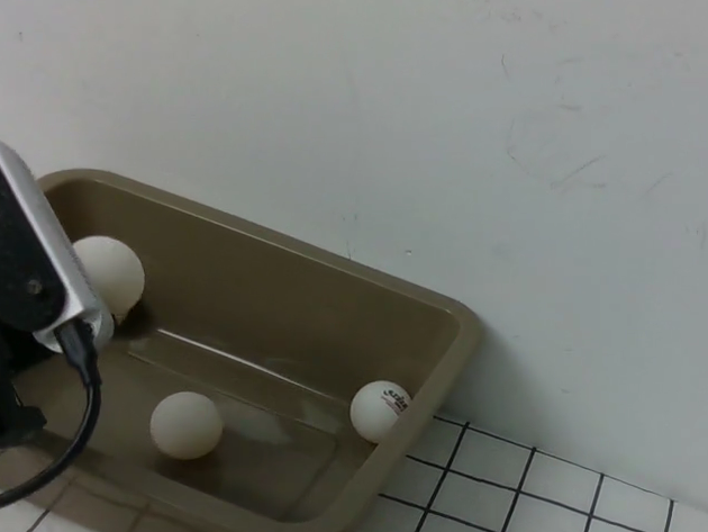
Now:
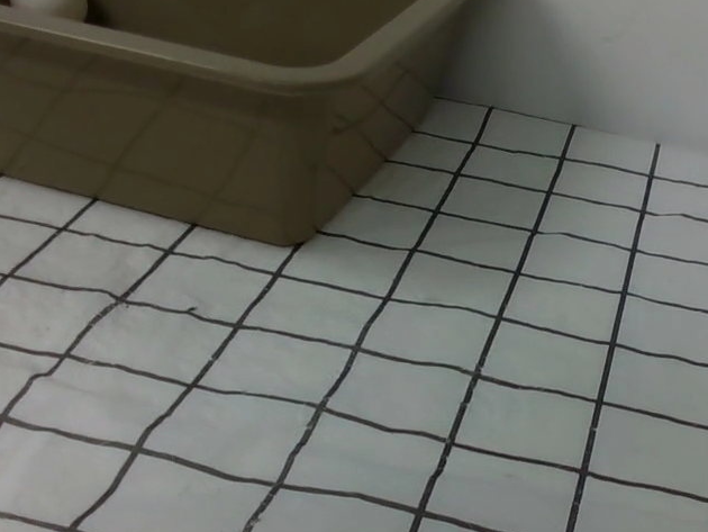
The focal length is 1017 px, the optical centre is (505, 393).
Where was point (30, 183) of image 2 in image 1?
[72, 521]
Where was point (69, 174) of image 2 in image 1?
[103, 518]
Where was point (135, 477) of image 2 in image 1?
out of view
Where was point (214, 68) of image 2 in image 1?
[229, 525]
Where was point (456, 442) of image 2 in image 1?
out of view
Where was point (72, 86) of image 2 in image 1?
[116, 491]
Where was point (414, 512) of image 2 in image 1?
out of view
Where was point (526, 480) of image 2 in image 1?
out of view
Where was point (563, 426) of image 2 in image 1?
out of view
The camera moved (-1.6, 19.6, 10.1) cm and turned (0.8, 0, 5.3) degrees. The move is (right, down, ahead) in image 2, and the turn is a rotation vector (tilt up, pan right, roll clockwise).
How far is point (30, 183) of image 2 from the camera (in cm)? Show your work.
Match in image 1: (72, 521)
Lens distortion: small
Without the rotation = (72, 521) rotated by (-0.8, 0, -5.3) degrees = (85, 575)
Shift in y = 575 - 183 = 392 px
Pixels from centre = 575 - 393 = 182 px
Depth = (focal length * move down - pixels from centre * move ahead) / shift = (1017 * 19.6 - 182 * 10.1) / 392 = (19933.2 - 1838.2) / 392 = 18095 / 392 = 46.2 cm
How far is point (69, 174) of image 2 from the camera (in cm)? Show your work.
Match in image 1: (103, 518)
Lens distortion: small
Without the rotation = (103, 518) rotated by (-0.8, 0, -5.3) degrees = (116, 569)
Shift in y = 569 - 174 = 395 px
Pixels from centre = 569 - 393 = 176 px
Depth = (focal length * move down - pixels from centre * move ahead) / shift = (1017 * 19.6 - 176 * 10.1) / 395 = (19933.2 - 1777.6) / 395 = 18155.6 / 395 = 46.0 cm
